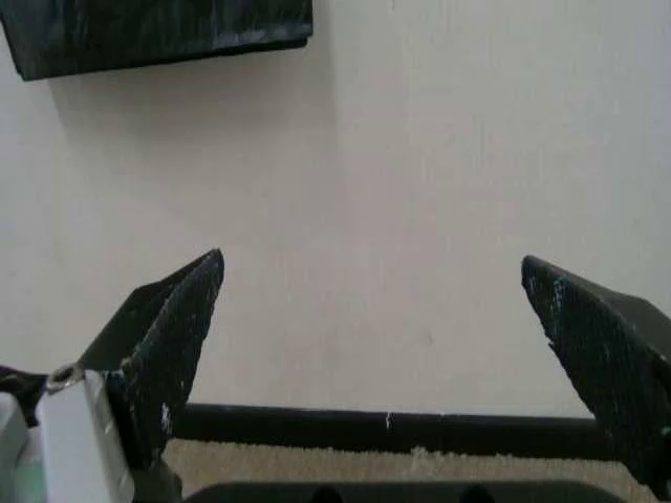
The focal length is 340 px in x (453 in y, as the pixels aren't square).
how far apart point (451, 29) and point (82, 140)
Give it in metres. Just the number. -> 0.412
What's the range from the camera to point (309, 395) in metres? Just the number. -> 0.471
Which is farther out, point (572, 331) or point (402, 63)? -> point (402, 63)
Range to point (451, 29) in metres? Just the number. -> 0.308
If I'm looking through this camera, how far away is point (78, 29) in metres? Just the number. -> 0.314
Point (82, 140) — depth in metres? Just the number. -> 0.394
